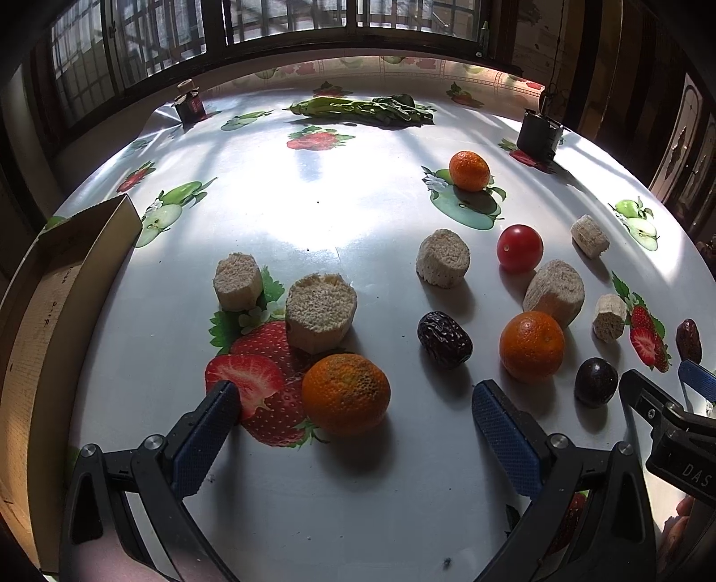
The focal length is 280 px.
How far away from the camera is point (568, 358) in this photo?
0.380ft

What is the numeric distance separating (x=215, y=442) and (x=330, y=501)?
48 millimetres

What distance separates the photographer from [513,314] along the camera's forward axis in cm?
13.3

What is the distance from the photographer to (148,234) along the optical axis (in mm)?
179

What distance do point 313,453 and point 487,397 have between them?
2.79 inches

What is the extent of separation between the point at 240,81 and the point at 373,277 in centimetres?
59.4

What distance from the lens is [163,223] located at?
0.609 feet

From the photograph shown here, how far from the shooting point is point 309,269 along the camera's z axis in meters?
0.150

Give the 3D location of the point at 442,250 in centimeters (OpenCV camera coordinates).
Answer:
(4.3, -2.5, 13.1)

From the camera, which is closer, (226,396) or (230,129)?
(226,396)

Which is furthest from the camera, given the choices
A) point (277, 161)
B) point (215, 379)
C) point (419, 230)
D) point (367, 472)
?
point (277, 161)

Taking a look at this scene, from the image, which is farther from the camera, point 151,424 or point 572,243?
point 572,243

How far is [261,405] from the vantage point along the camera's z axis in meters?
0.107

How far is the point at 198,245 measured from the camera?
166 mm

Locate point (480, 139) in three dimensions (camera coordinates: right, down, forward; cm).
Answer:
(15.8, -20.6, 28.2)

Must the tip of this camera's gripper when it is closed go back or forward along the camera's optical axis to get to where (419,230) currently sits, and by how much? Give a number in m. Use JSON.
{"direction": "forward", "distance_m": 0.039}

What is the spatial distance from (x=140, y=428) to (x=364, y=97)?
1.744 feet

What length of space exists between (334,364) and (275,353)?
0.041 meters

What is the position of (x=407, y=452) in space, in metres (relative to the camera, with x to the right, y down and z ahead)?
(0.020, 0.060, 0.096)

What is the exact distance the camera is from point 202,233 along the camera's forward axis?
172 mm

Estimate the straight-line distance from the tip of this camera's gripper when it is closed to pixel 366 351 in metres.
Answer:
0.016

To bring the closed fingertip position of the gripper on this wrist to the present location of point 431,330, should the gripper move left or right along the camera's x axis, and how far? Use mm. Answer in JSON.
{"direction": "right", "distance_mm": 31}

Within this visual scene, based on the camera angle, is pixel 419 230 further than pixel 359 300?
Yes

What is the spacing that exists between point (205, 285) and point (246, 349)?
0.054 meters

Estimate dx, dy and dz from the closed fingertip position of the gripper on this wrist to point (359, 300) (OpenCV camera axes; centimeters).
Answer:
(0.1, -3.5, 0.8)

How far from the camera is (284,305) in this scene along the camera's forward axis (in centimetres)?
13.6

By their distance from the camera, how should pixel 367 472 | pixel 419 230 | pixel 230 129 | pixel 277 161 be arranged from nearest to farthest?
pixel 367 472, pixel 419 230, pixel 277 161, pixel 230 129
